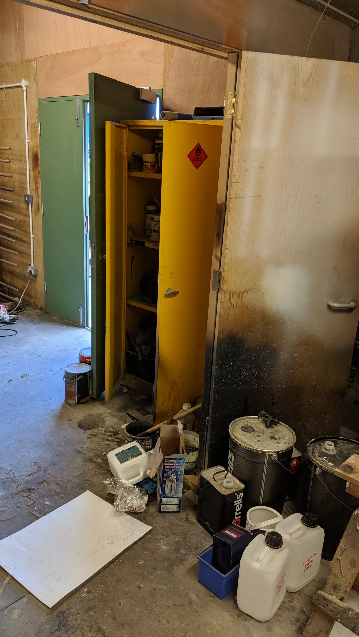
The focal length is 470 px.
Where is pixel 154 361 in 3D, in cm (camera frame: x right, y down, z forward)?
(-18, 31, 335)

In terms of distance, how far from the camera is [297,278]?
92.3 inches

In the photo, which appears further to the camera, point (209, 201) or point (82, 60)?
point (82, 60)

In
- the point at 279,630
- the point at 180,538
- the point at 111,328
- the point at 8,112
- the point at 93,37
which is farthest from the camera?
the point at 8,112

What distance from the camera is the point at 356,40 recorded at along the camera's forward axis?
2633 mm

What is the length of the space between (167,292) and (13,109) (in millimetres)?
3359

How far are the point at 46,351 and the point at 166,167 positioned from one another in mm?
2198

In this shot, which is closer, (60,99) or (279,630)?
(279,630)

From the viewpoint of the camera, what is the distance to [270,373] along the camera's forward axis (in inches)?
96.6

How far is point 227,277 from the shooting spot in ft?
7.16

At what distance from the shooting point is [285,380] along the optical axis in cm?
250

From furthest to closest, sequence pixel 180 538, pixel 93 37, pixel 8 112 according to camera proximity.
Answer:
pixel 8 112, pixel 93 37, pixel 180 538

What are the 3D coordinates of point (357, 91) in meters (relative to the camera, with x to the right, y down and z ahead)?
(0.83, -1.06, 2.18)

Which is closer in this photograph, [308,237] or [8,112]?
[308,237]

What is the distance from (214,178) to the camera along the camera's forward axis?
282 cm

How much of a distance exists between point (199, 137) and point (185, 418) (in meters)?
1.66

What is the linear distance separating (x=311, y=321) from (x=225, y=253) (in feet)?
2.12

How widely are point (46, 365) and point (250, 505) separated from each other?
2261 mm

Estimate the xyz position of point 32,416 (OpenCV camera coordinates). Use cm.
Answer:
(-97, 65, 311)

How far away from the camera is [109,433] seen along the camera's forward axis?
9.67ft

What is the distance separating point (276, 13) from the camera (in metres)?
2.09

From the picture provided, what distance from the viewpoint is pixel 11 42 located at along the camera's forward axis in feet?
15.8

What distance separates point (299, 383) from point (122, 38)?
2969 millimetres
